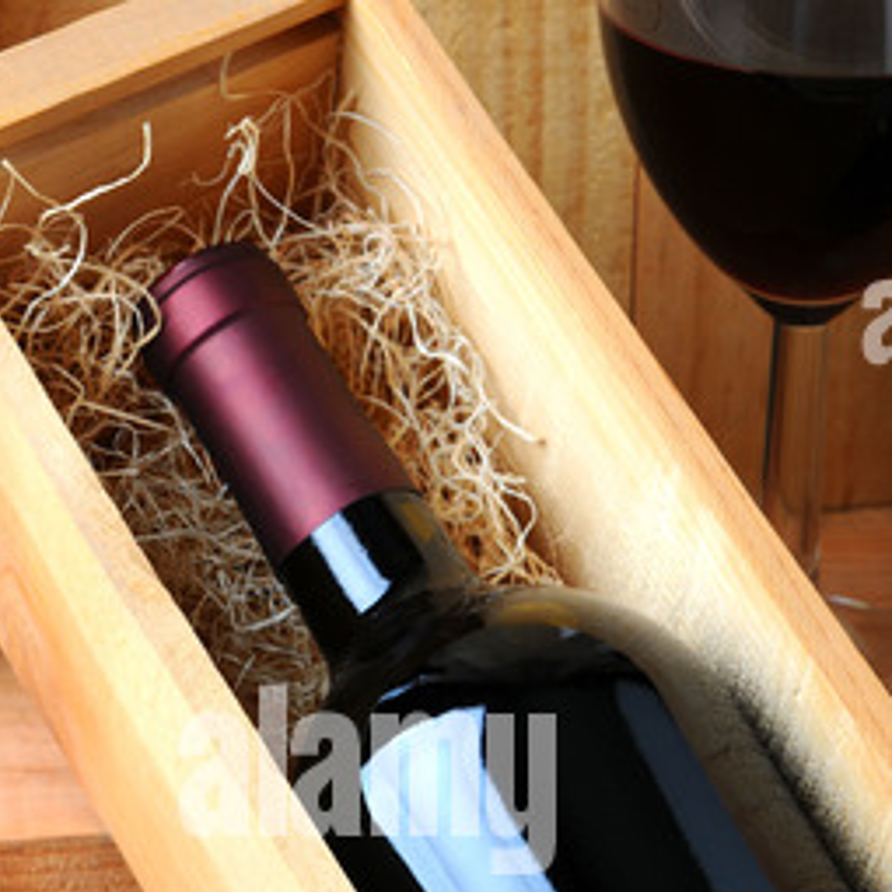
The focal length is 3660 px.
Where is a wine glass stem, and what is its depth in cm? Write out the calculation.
Pixel: (795, 439)
Edge pixels: (799, 327), (802, 568)
Size in pixels = √((802 − 799)² + (568 − 327)²) = 241 px
Real size ≈ 5.7 cm
Distance = focal length × real size ÷ size in pixels = 3660 × 5.7 ÷ 241 = 86.6 cm
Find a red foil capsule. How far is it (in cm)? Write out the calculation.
Pixel: (264, 397)
Edge pixels: (187, 260), (330, 515)
Size in pixels = √((330 − 187)² + (515 − 260)²) = 292 px
Real size ≈ 5.8 cm
Distance = focal length × real size ÷ size in pixels = 3660 × 5.8 ÷ 292 = 72.7 cm
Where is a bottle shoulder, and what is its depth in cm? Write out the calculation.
Pixel: (477, 648)
Edge pixels: (341, 662), (613, 638)
Size in pixels = √((613 − 341)² + (662 − 638)²) = 273 px
Real size ≈ 5.4 cm
Distance = focal length × real size ÷ size in pixels = 3660 × 5.4 ÷ 273 = 72.4 cm
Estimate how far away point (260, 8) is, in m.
0.811
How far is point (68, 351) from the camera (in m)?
0.821
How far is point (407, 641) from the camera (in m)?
0.721
